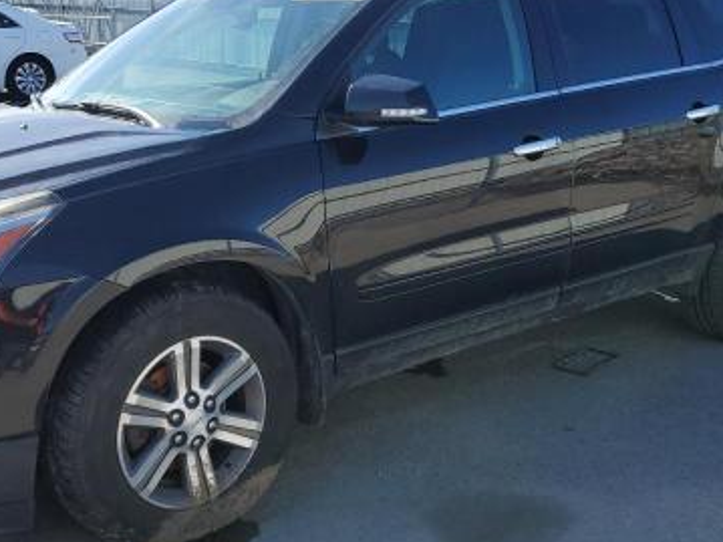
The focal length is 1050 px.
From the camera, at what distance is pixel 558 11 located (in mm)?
4270

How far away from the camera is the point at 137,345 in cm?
302

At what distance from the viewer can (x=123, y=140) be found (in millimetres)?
3320

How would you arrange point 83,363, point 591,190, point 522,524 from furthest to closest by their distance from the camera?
point 591,190 > point 522,524 > point 83,363

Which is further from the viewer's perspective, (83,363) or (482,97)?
(482,97)

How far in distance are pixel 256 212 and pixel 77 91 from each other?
52.7 inches

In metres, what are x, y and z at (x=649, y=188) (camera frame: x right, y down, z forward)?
(1.24, -0.36, 4.58)

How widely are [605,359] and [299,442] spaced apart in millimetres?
1740

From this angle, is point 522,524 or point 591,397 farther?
point 591,397

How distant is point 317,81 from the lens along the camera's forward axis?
3.51 metres

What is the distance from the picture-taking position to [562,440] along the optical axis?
420cm

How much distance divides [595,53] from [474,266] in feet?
3.71

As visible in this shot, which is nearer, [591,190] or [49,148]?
[49,148]

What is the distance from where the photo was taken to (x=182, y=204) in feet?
10.2

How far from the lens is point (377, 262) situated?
3.62 meters

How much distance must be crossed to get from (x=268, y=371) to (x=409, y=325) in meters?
0.66

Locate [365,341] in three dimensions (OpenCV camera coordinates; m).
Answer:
(0.01, 0.25, 3.68)

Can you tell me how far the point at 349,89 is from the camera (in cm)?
343

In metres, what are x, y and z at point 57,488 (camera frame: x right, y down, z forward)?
(-0.90, 0.64, 3.06)

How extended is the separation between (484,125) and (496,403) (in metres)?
1.29

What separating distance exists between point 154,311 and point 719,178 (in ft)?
9.75

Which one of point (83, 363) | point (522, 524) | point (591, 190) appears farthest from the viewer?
point (591, 190)

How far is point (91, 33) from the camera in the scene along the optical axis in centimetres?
2179
